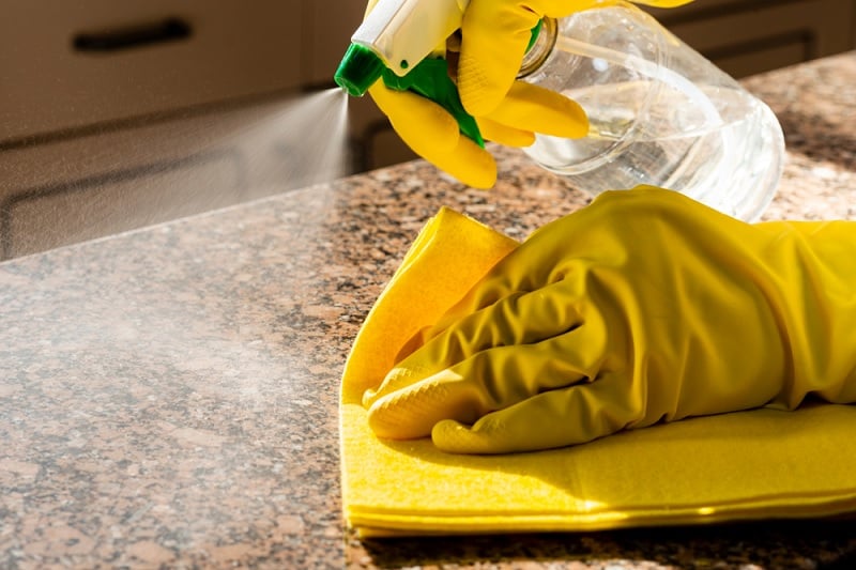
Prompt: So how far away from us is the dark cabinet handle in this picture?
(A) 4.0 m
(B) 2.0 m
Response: (B) 2.0 m

